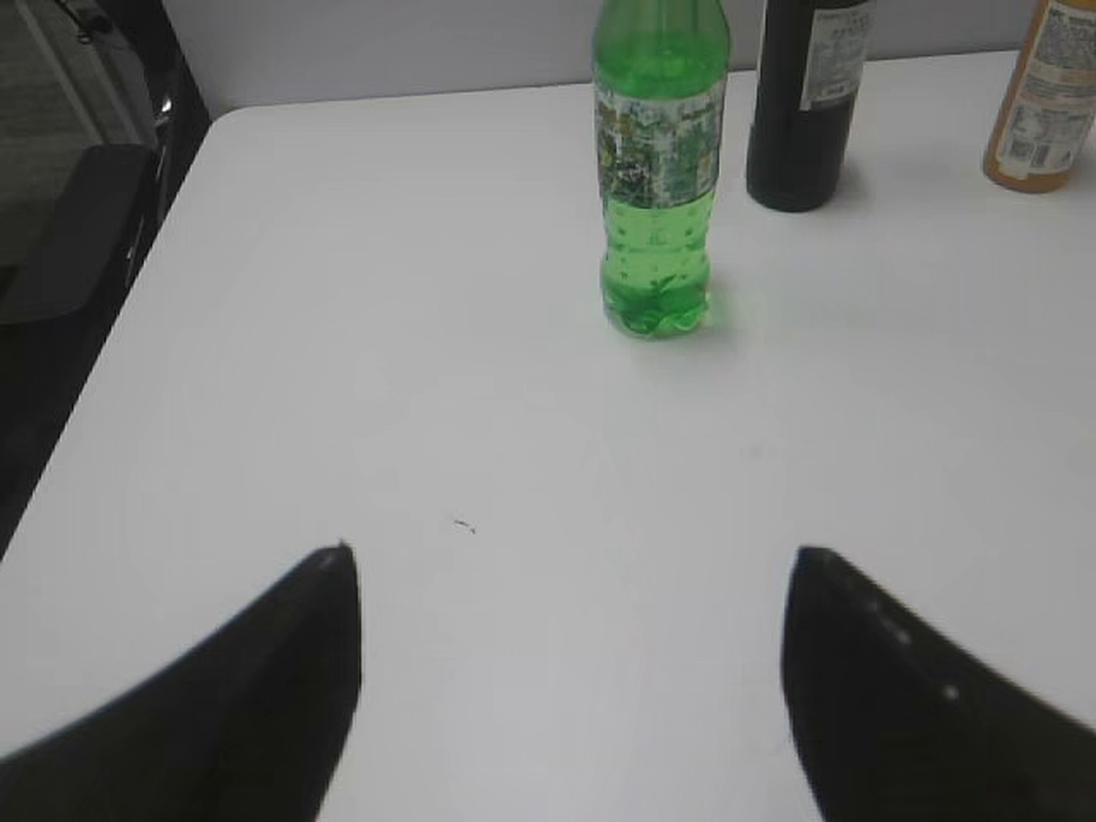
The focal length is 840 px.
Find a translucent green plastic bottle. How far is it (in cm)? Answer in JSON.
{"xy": [660, 50], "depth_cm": 35.4}
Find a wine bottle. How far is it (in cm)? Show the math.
Position in the image: (812, 38)
Endpoints: (757, 92), (852, 110)
Size in pixels = sqrt((852 - 757)**2 + (110 - 92)**2) = 97 px
Actual size ~ 5.6 cm
Depth = focal length * actual size / size in pixels = 840 * 5.6 / 97 = 48.5 cm
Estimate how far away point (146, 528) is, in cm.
41.3
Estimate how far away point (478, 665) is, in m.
0.361
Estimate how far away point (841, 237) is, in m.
0.537
